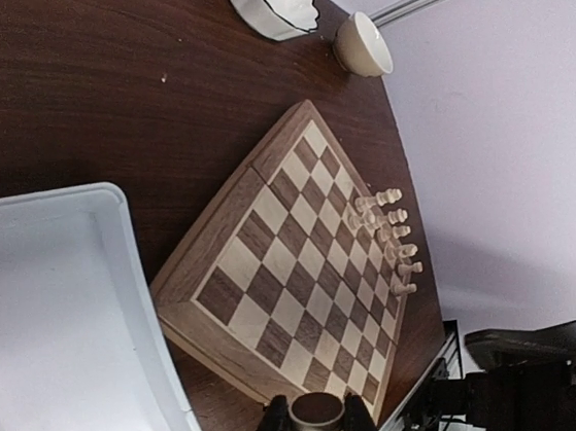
[request] Would you say the spot at (229,149) lies more than 0.51 m from where the camera is?
[reply] No.
[request] Estimate the distance between the camera and the spot at (53,321). [metres]
[reply] 0.160
[request] From this vantage point, how far off is the spot at (489,386)? [metres]
[reply] 0.169
[request] If you measured straight from the spot at (489,386) to the spot at (53,321) with a ruler, what would you get? [metres]
[reply] 0.262
